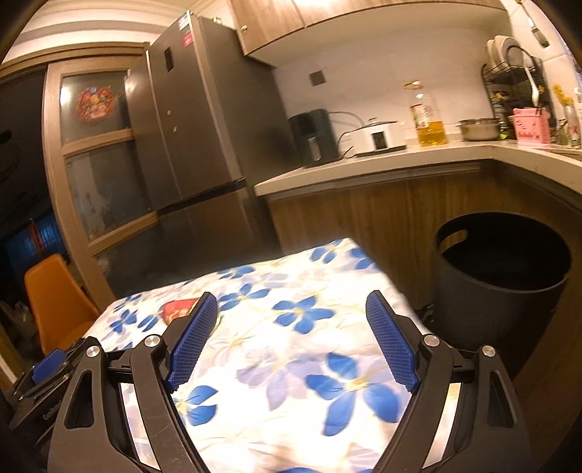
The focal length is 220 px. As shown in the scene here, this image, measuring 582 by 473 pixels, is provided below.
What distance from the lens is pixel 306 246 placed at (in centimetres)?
100.1

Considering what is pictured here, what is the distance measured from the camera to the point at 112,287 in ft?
3.153

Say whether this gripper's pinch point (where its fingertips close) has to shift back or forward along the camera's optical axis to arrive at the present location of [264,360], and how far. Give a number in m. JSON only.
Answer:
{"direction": "forward", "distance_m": 0.111}

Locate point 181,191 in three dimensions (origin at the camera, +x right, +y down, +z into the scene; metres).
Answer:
(-0.538, -0.232, 1.011)

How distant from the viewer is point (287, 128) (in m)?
1.290

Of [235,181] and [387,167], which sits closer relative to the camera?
[387,167]

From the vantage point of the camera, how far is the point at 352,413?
0.153 metres

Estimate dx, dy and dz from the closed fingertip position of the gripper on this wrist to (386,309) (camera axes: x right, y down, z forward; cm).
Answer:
(4.4, -0.3, -3.6)

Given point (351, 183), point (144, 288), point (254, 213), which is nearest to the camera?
point (351, 183)

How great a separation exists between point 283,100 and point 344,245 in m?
1.203

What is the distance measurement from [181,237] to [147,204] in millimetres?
397

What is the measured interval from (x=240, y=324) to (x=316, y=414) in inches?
7.43

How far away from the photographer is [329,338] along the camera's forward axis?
254 millimetres

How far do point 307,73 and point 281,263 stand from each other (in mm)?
1254

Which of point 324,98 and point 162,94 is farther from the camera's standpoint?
point 324,98

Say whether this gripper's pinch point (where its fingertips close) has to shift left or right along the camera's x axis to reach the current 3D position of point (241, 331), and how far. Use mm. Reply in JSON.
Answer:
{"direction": "left", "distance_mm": 71}

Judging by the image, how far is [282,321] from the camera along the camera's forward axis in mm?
307

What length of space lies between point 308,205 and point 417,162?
0.460 metres

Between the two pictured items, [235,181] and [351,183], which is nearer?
[351,183]

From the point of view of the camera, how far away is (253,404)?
185mm

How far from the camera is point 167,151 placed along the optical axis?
94.7 cm

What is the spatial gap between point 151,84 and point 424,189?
137.8cm

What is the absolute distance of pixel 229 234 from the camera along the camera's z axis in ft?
3.222

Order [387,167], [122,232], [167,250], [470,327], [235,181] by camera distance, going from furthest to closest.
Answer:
[167,250] → [122,232] → [235,181] → [387,167] → [470,327]

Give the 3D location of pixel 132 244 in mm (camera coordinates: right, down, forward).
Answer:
(-945, 41, 1112)

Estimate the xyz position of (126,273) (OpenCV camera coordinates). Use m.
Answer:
(-0.959, 0.211, 1.057)

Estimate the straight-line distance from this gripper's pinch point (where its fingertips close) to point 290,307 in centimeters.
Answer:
22.7
